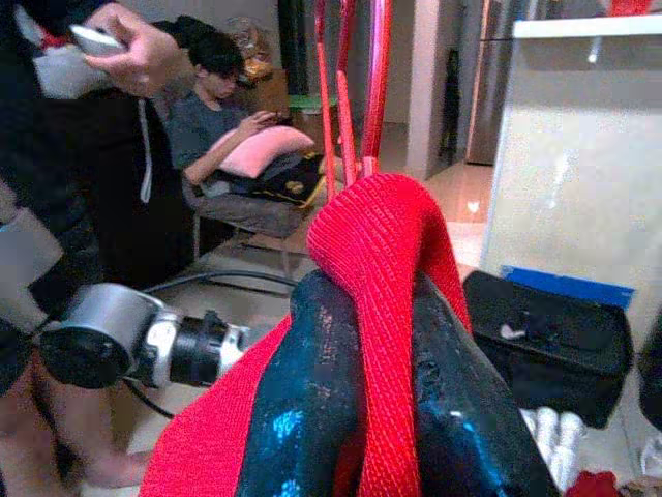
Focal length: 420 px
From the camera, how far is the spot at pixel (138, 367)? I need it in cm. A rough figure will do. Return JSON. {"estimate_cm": 36}
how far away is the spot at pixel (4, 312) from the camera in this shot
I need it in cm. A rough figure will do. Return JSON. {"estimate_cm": 31}
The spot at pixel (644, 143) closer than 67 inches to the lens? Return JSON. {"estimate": true}
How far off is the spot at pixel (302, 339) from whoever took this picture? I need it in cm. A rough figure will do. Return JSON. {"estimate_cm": 6}
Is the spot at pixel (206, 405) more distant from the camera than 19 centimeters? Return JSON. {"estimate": false}
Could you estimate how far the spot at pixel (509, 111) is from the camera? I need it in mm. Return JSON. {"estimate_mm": 1166}
